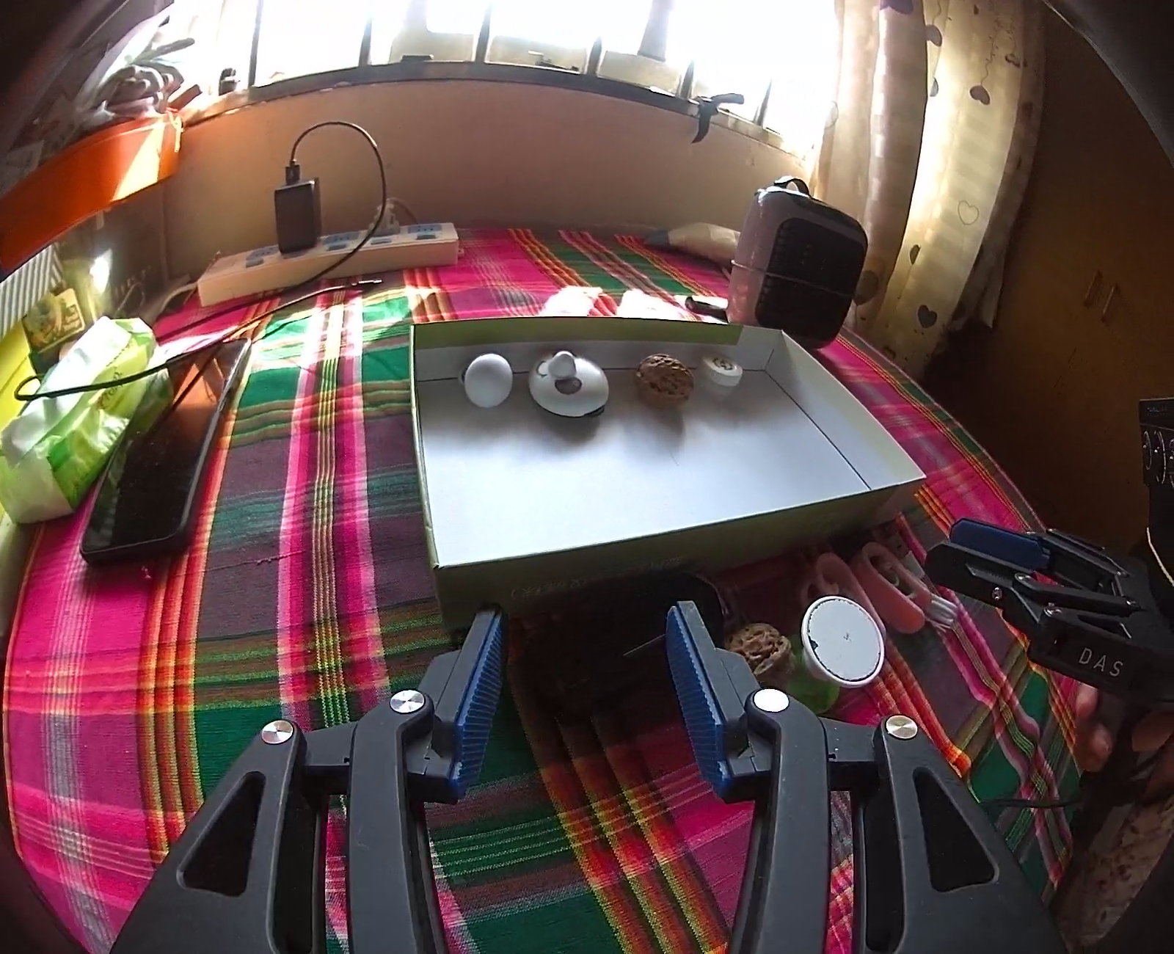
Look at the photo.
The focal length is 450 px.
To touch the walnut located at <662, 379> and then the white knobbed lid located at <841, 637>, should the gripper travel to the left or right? right
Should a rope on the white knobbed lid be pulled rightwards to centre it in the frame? no
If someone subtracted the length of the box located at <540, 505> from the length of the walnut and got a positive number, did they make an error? yes
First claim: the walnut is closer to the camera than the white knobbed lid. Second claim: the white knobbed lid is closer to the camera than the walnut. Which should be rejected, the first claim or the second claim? the first claim
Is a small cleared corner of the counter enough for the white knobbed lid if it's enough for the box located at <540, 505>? yes
